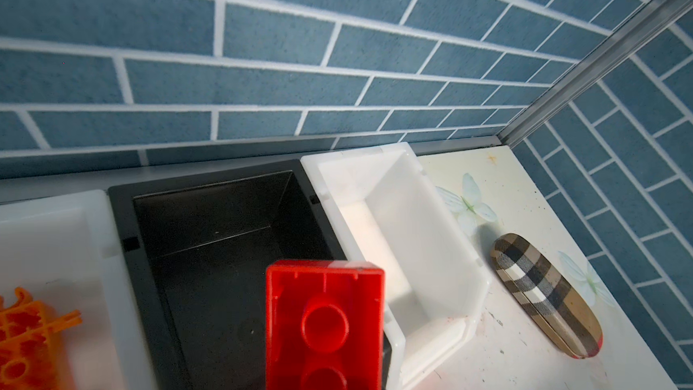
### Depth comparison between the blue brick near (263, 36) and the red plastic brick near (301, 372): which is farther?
That's the blue brick.

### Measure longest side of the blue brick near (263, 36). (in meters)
That's around 0.081 m.

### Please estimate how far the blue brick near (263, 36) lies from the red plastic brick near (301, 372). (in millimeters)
That's roughly 216 mm.

